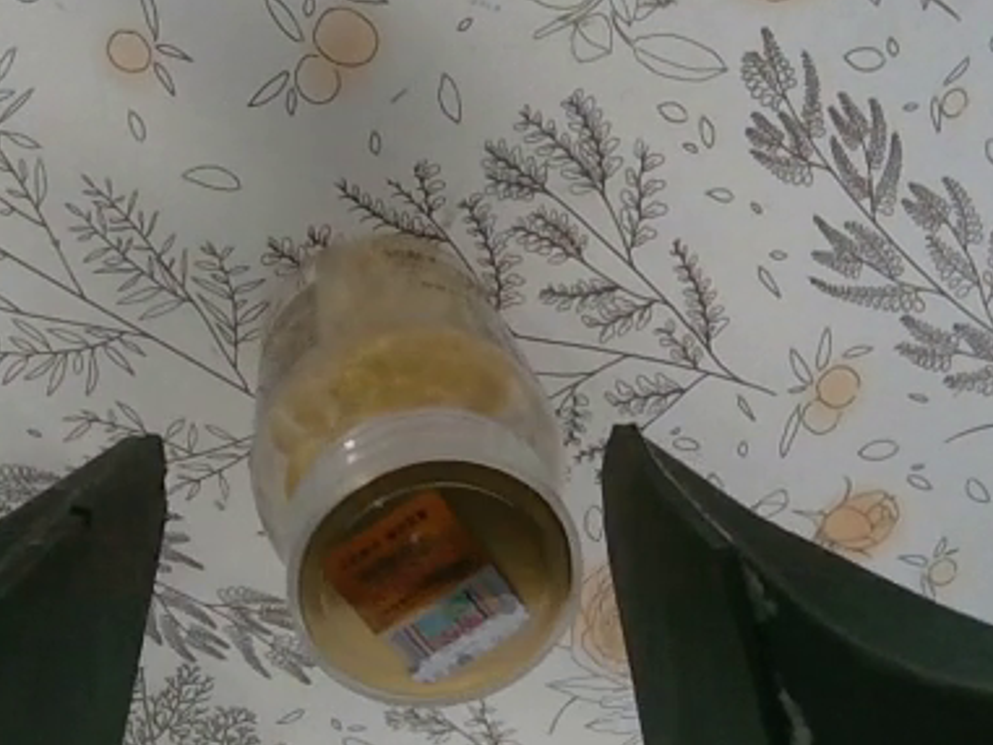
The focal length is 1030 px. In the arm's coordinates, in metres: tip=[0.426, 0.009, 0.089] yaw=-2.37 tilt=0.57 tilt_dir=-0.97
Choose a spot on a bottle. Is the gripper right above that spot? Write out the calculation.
Bottle: pixel (407, 441)
Where the gripper would land: (385, 455)
Gap right in the picture ~ 0.001 m
Gap up in the picture ~ 0.009 m
Picture right, in the arm's axes = (cos(yaw), sin(yaw)) = (cos(-2.37), sin(-2.37)) = (-0.717, -0.697)
Picture up, in the arm's axes = (-sin(yaw), cos(yaw)) = (0.697, -0.717)
Move = gap right * picture right + gap up * picture up = 0.001 * (-0.717, -0.697) + 0.009 * (0.697, -0.717) = (0.006, -0.007) m
New position = tip + move = (0.426, 0.009) + (0.006, -0.007) = (0.432, 0.002) m
Length of the move = sqrt(0.006**2 + (-0.007)**2) = 0.009 m
Lined up (within 0.02 m)? 0.009 < 0.02, so yes
